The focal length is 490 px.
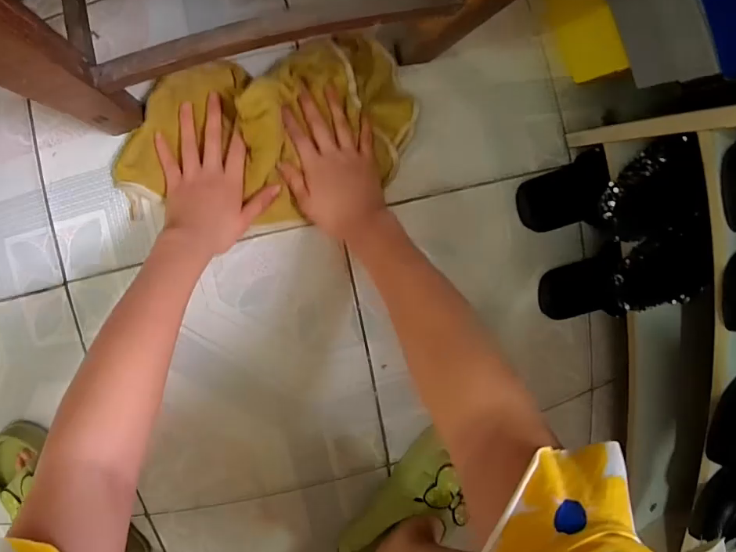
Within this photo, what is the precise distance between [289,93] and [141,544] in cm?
56.1

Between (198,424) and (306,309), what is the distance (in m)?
0.178

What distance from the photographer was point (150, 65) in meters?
0.278

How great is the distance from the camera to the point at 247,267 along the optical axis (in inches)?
19.13

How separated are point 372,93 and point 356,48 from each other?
0.169ft

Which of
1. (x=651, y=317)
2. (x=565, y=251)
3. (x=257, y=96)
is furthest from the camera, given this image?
(x=565, y=251)

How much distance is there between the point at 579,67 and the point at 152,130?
0.518m

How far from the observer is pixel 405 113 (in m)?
0.490

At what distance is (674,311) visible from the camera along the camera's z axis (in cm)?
48.7

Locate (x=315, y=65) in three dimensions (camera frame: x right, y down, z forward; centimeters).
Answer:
(-4.7, -21.1, 45.0)

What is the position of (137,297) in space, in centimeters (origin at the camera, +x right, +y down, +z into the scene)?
(-16.4, 1.6, 31.7)

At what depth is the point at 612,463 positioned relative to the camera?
229 millimetres

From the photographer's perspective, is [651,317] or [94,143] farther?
[651,317]

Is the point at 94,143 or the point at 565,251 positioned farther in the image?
the point at 565,251

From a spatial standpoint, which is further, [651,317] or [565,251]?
[565,251]

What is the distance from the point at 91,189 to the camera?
43.7cm

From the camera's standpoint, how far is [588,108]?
55.3 centimetres

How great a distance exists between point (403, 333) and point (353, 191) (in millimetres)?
162

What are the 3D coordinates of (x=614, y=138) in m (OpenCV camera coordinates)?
(0.273, -0.143, 0.463)

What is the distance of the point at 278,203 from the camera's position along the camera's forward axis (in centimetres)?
46.5

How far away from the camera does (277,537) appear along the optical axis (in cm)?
54.6

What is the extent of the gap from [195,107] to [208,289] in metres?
0.189

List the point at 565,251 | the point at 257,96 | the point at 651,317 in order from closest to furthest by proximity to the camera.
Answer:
the point at 257,96 < the point at 651,317 < the point at 565,251
